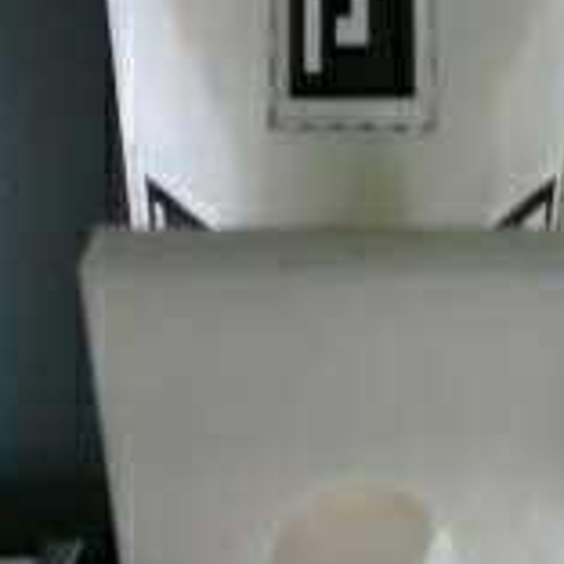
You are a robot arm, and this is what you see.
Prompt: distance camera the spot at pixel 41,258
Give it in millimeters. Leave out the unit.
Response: 125

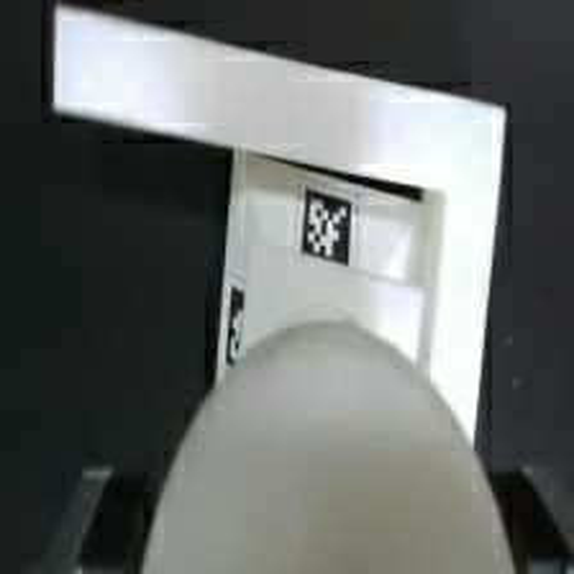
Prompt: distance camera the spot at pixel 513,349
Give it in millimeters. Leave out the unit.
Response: 192

